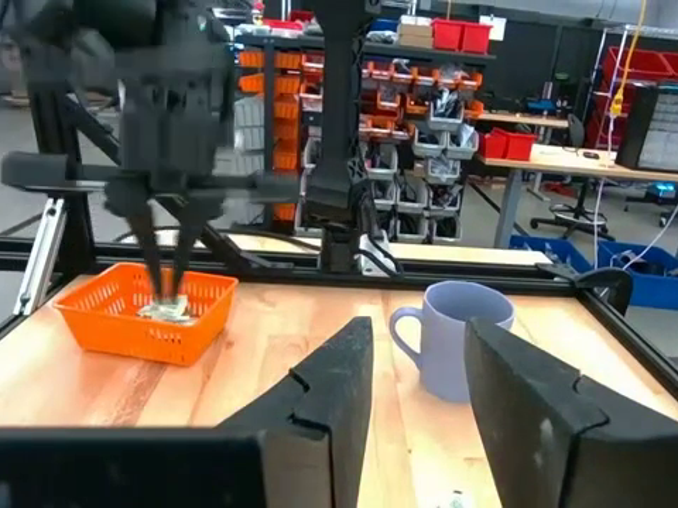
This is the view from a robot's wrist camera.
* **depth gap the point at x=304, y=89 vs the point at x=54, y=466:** 221.9 centimetres
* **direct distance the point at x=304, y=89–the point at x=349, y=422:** 234.4 centimetres
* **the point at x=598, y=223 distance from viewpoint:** 316.9 centimetres
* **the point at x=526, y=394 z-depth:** 7.0 centimetres
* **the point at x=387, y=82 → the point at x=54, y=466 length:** 222.2 centimetres
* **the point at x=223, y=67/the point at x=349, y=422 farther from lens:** the point at x=223, y=67
